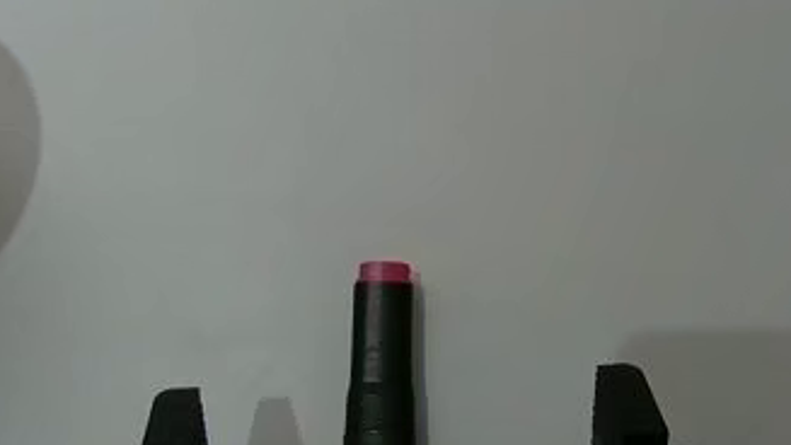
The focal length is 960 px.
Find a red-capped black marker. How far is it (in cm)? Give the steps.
Position in the image: (378, 405)
Endpoints: (347, 432), (414, 432)
Span in the image = 414 - 347 = 67 px
True span ≈ 1.5 cm
Distance from the camera = focal length * true span / span in the image = 960 * 1.5 / 67 = 21.5 cm
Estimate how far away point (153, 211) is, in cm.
24.8
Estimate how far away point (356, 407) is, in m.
0.213
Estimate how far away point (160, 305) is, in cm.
23.9
